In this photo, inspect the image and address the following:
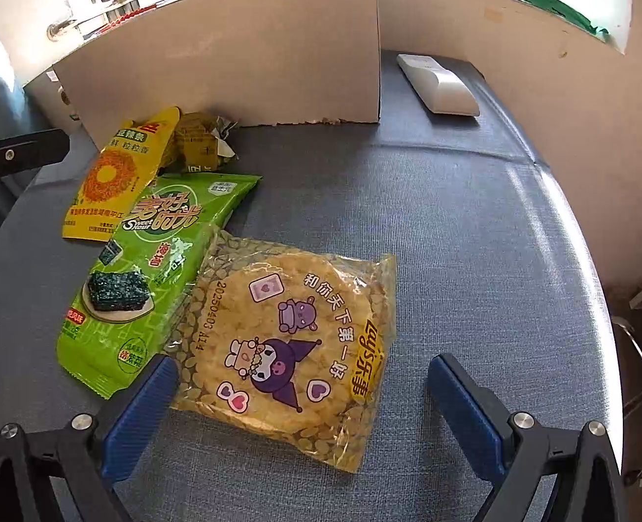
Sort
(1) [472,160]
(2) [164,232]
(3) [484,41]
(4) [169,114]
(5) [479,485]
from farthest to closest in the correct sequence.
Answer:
1. (3) [484,41]
2. (4) [169,114]
3. (1) [472,160]
4. (2) [164,232]
5. (5) [479,485]

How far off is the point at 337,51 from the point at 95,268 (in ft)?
0.670

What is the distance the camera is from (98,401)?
110 mm

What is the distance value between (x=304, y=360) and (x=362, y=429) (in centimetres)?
3.4

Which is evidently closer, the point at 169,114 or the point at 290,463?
the point at 290,463

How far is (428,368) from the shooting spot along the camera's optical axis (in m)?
0.111

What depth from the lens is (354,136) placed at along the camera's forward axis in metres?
0.209

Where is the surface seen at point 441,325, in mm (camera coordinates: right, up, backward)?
(54, -28, -126)

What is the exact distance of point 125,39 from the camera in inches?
5.88

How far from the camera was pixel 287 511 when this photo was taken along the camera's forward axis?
0.282 ft

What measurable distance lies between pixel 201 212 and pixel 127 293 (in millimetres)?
59

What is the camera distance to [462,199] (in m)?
0.167

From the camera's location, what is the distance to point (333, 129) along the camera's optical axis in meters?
0.215

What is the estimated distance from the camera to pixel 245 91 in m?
0.200

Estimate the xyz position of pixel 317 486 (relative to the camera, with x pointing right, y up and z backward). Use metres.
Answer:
(0.000, -0.085, -0.092)

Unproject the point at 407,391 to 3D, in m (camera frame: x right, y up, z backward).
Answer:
(0.036, -0.052, -0.111)

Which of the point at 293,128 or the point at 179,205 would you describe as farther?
the point at 293,128

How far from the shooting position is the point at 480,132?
209 mm

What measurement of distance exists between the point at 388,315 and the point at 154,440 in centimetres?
11.5

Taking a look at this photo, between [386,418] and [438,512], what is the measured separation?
1.89 inches

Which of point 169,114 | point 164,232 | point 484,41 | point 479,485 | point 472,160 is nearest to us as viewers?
point 479,485

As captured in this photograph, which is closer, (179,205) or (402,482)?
(402,482)

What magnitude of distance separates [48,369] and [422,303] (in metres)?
0.215
